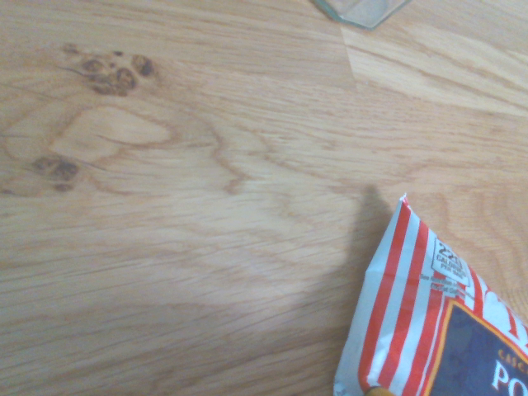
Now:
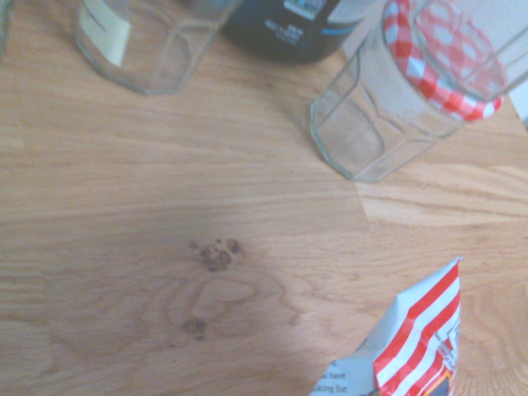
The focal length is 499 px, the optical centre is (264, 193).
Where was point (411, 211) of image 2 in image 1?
[411, 78]
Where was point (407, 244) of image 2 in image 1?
[403, 118]
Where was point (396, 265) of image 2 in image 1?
[387, 141]
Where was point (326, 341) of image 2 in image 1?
[281, 223]
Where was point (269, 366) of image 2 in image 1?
[187, 246]
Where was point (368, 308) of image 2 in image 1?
[345, 189]
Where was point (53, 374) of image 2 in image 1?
out of view
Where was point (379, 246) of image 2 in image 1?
[365, 112]
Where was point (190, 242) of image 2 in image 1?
[65, 43]
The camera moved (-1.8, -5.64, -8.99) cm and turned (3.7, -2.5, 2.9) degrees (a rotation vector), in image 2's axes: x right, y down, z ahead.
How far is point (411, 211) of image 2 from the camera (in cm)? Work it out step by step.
Match in image 1: (411, 78)
Lens distortion: small
Corrected for the turn = (411, 78) rotated by (-3.7, 2.5, -2.9) degrees = (428, 102)
Parallax in y = 102 - 211 = -109 px
Pixels from centre = 102 - 193 = -91 px
Depth = (focal length * move down - pixels from centre * move ahead) / parallax = (499 * (-5.64) - (-91) * (-8.99)) / (-109) = (-2814.36 - 818.09) / (-109) = -3632.45 / (-109) = 33.3 cm
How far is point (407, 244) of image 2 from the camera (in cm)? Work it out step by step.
Match in image 1: (403, 118)
Lens distortion: small
Corrected for the turn = (403, 118) rotated by (-3.7, 2.5, -2.9) degrees = (422, 142)
Parallax in y = 142 - 244 = -102 px
Pixels from centre = 142 - 193 = -51 px
Depth = (focal length * move down - pixels from centre * move ahead) / parallax = (499 * (-5.64) - (-51) * (-8.99)) / (-102) = (-2814.36 - 458.49) / (-102) = -3272.85 / (-102) = 32.1 cm
